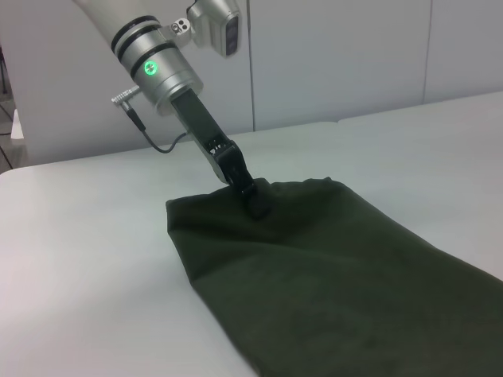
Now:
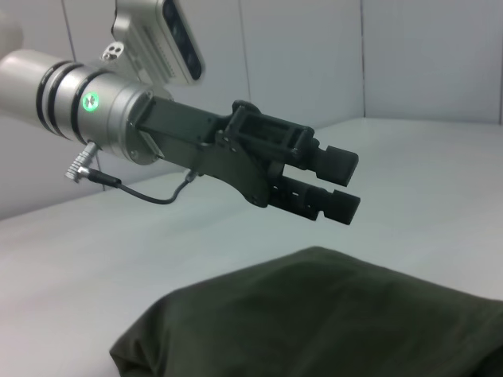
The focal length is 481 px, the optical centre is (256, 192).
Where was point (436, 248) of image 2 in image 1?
out of view
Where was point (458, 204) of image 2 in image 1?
out of view
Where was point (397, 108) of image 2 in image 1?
out of view
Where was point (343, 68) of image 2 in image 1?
out of view
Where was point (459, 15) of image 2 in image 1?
out of view
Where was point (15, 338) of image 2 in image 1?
[148, 280]
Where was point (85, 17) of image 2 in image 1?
out of view
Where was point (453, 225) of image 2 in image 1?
out of view
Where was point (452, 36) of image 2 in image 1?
out of view
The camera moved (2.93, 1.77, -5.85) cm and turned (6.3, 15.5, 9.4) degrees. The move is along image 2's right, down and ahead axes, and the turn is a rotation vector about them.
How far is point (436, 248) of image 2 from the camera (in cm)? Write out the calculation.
Match in image 1: out of view, so can't triangulate
Depth: about 53.3 cm
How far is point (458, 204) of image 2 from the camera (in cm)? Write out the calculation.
Match in image 1: out of view, so can't triangulate
Depth: about 64.6 cm
